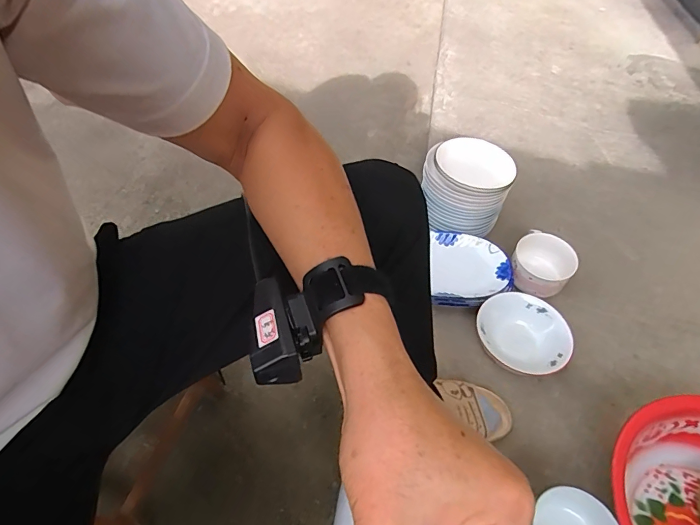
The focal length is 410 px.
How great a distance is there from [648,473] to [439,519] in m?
0.74

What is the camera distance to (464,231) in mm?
960

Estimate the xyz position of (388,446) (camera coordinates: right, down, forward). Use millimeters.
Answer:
(18, 88, 194)

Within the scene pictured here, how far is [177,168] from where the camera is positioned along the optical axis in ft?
4.29

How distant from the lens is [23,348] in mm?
291

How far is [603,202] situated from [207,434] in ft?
3.78

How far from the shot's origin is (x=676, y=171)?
4.035ft

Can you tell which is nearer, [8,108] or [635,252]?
[8,108]

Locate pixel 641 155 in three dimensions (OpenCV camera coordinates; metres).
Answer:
(0.925, -0.340, 1.291)

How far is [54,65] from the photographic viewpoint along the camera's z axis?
0.740 feet

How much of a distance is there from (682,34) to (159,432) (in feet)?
8.74

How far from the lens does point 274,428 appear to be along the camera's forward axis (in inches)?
32.00

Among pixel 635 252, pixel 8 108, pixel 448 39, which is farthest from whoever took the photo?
pixel 448 39

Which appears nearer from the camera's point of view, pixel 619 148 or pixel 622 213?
pixel 622 213

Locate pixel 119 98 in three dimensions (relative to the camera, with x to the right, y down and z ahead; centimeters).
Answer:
(-14.1, -10.0, 24.8)

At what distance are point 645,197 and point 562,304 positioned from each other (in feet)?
1.57

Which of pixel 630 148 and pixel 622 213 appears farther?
pixel 630 148

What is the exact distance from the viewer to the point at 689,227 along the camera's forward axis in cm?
105.1

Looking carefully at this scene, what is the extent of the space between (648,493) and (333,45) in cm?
187.5

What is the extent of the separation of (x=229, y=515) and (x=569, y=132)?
144.1 centimetres

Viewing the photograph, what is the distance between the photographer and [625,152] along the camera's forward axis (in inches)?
51.39

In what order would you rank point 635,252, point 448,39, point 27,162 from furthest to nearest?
point 448,39
point 635,252
point 27,162

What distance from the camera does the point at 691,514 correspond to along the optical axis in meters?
0.65
